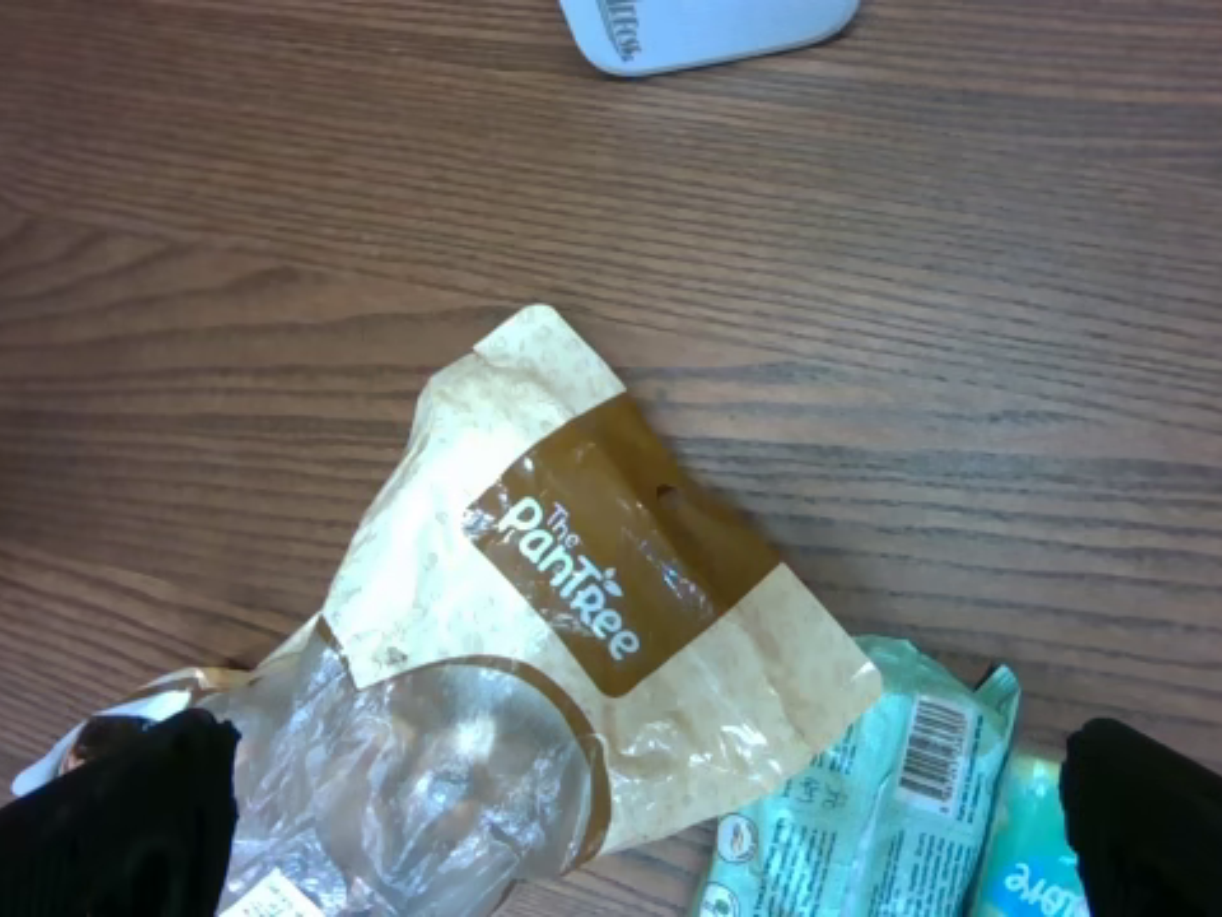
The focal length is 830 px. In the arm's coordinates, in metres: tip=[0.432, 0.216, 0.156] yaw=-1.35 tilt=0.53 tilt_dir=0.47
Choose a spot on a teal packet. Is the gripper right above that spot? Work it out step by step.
Teal packet: at (856, 844)
Spot straight below the gripper: (741, 628)
Offset right in the image ≈ 0.030 m
Offset up in the image ≈ -0.058 m
Image right, in the arm's axes = (cos(yaw), sin(yaw)) = (cos(-1.35), sin(-1.35)) = (0.219, -0.976)
Image up, in the arm's axes = (-sin(yaw), cos(yaw)) = (0.976, 0.219)
Move = offset right × image right + offset up × image up = 0.030 × (0.219, -0.976) + (-0.058) × (0.976, 0.219) = (-0.050, -0.042) m
Target = tip + move = (0.432, 0.216) + (-0.050, -0.042) = (0.382, 0.174) m
Length of the move = √((-0.050)² + (-0.042)²) = 0.065 m
Lined up (within 0.02 m)? 0.065 ≥ 0.02, so no
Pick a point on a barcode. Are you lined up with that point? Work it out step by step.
Barcode: at (935, 752)
Spot straight below the gripper: (741, 628)
Offset right in the image ≈ 0.051 m
Offset up in the image ≈ -0.033 m
Image right, in the arm's axes = (cos(yaw), sin(yaw)) = (cos(-1.35), sin(-1.35)) = (0.219, -0.976)
Image up, in the arm's axes = (-sin(yaw), cos(yaw)) = (0.976, 0.219)
Move = offset right × image right + offset up × image up = 0.051 × (0.219, -0.976) + (-0.033) × (0.976, 0.219) = (-0.021, -0.057) m
Target = tip + move = (0.432, 0.216) + (-0.021, -0.057) = (0.411, 0.159) m
Length of the move = √((-0.021)² + (-0.057)²) = 0.061 m
Lined up (within 0.02 m)? 0.061 ≥ 0.02, so no
